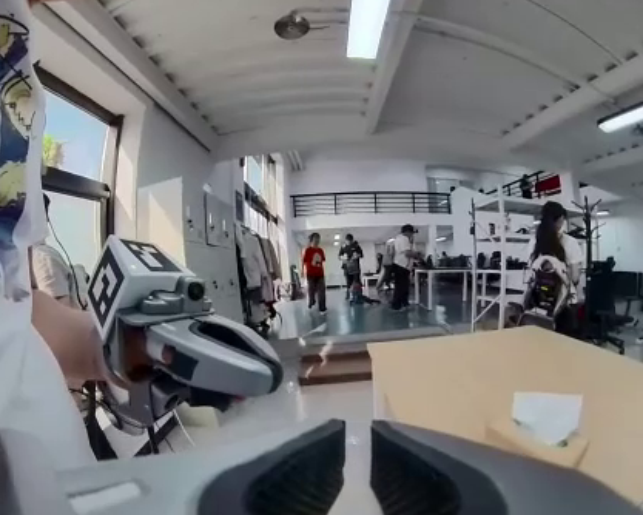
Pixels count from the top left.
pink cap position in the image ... not found
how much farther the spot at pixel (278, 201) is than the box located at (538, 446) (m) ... 5.3
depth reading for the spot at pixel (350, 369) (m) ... 2.2
